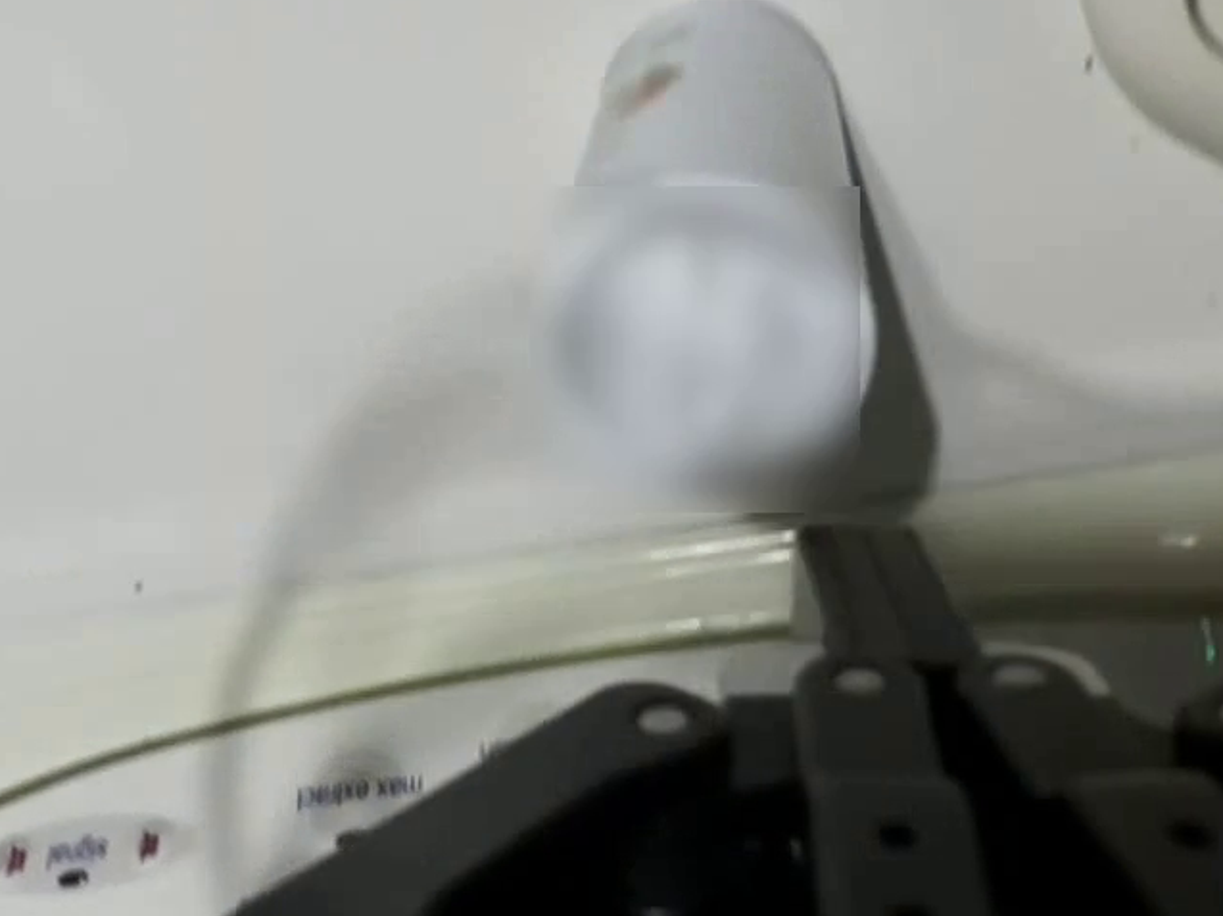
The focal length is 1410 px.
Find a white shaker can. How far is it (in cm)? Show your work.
Position in the image: (711, 323)
Edge pixels: (553, 250), (861, 250)
Apparent size = 861 - 553 = 308 px
Actual size ≈ 3.5 cm
Depth = focal length * actual size / apparent size = 1410 * 3.5 / 308 = 16.0 cm
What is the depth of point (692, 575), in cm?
27.9
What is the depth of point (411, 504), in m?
0.287
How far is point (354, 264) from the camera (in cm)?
26.2
